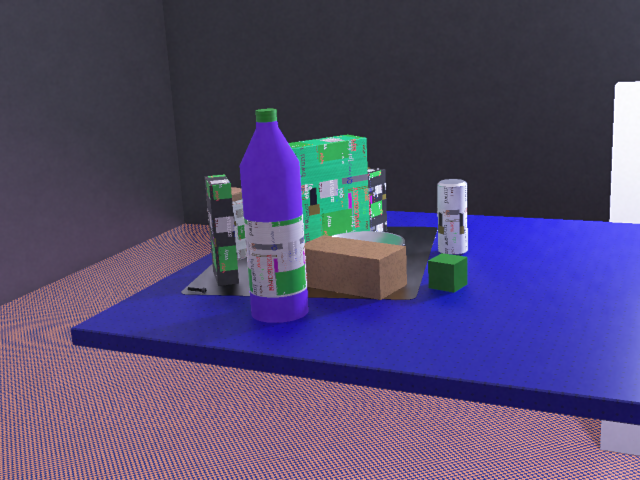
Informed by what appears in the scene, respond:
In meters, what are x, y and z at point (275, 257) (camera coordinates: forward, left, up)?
(1.215, 0.065, -0.026)

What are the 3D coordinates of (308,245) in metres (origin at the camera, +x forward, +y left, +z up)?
(1.390, 0.019, -0.009)

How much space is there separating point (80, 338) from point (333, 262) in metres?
0.41

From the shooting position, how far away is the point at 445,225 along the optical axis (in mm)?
1505

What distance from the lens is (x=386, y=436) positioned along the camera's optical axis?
2750 mm

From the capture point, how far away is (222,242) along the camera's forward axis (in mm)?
1402

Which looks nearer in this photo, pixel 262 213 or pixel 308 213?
pixel 262 213

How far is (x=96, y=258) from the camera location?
4894mm

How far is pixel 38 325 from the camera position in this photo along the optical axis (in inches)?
154.95

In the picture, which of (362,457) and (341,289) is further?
(362,457)

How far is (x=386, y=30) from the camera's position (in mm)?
4761

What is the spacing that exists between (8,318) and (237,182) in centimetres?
186.3

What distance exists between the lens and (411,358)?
1092mm

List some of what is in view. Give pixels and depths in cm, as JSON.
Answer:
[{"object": "box", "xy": [355, 266], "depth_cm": 132.1}]

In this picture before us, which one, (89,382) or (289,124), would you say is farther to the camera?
(289,124)

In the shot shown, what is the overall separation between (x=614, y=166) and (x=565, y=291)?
46.11 inches

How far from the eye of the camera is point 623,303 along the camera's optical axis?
124.3 centimetres

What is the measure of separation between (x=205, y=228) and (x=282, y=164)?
4422 millimetres
